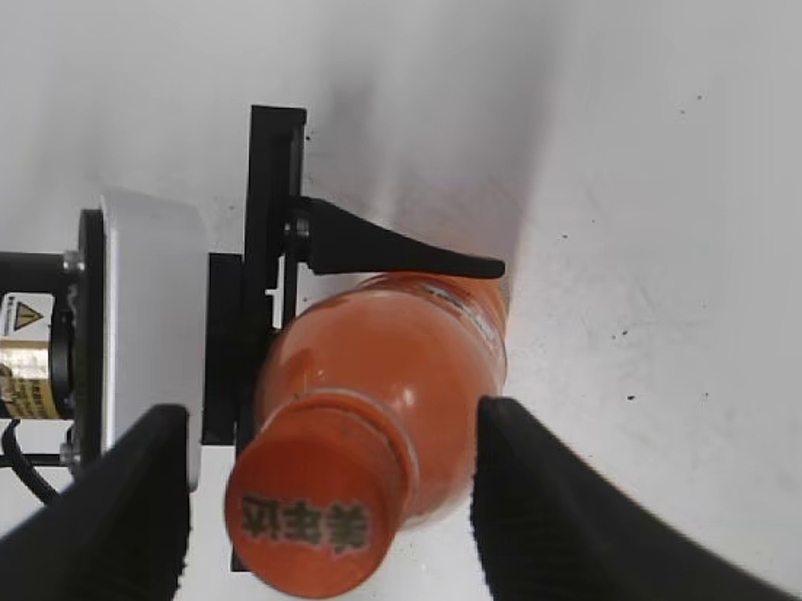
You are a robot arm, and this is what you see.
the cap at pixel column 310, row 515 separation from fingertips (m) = 0.012
